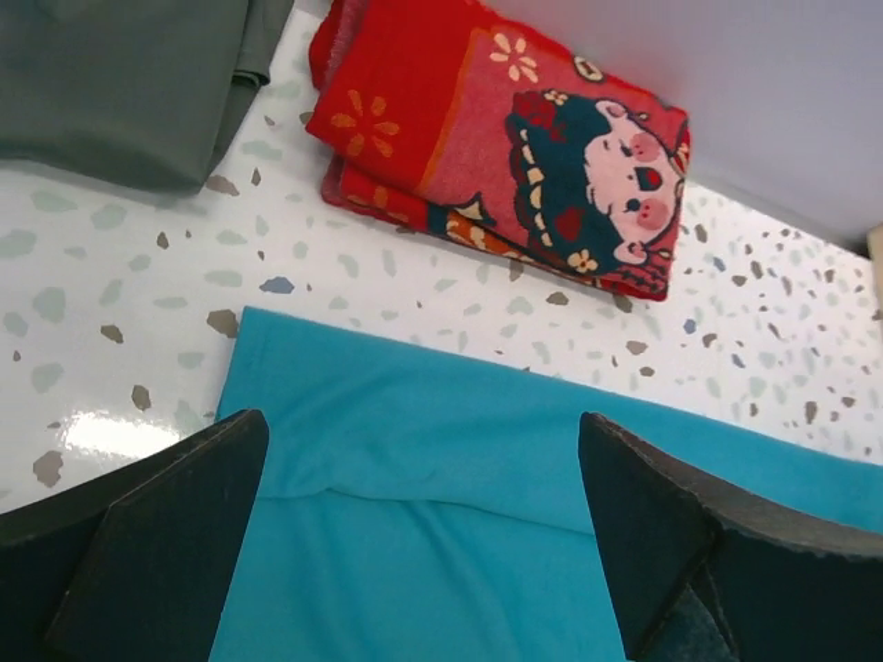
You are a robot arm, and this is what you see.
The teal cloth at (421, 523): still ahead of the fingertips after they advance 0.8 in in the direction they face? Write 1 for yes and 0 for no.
1
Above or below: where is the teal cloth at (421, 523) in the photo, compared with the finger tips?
below
